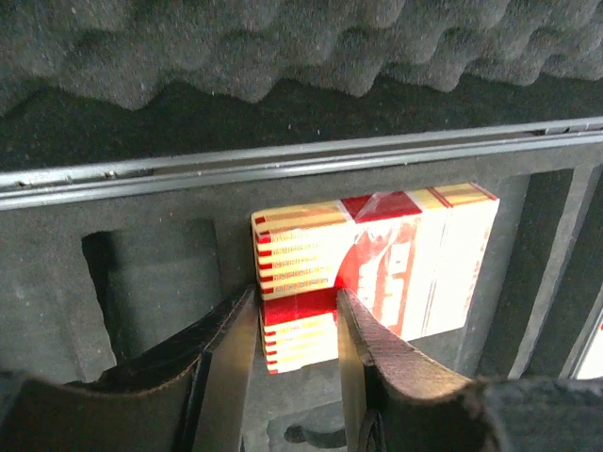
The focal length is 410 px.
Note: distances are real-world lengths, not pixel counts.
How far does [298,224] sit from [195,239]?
0.046 meters

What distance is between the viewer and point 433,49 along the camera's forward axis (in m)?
0.117

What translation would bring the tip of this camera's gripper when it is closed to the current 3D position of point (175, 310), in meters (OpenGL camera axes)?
(-0.050, -0.010, -0.021)

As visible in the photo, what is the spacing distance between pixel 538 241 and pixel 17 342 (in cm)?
23.5

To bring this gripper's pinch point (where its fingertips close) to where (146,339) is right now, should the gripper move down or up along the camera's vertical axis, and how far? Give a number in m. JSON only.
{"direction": "down", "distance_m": 0.023}

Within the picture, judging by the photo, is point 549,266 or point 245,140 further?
point 549,266

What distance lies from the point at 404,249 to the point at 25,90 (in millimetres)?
123

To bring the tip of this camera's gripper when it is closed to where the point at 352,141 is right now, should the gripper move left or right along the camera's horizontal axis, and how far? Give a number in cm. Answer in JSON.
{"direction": "right", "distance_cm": 1.8}

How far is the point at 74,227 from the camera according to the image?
0.401ft

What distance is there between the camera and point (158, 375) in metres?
0.073

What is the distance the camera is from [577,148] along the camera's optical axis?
0.168 meters

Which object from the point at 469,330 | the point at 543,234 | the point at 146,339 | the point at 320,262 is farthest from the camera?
the point at 469,330

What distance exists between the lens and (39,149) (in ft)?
0.349

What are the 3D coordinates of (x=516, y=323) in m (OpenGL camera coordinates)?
(0.122, -0.055, -0.224)

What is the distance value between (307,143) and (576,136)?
0.119 m

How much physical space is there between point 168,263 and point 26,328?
0.189ft

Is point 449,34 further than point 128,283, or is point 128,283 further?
point 128,283

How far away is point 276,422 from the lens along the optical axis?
0.206 meters

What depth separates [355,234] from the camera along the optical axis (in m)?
0.139

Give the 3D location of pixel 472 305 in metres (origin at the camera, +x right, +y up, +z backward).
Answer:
(0.097, -0.045, -0.227)

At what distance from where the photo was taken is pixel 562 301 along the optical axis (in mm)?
248

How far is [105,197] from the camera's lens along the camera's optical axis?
121 mm

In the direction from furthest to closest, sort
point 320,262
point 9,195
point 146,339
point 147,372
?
point 146,339
point 320,262
point 9,195
point 147,372

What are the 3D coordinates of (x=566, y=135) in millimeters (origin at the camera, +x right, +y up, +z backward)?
(109, 37, -162)

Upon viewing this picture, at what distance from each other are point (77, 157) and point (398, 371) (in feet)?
0.312

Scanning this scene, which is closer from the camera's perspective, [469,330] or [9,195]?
[9,195]

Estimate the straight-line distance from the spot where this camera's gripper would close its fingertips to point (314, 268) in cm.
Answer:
1.3
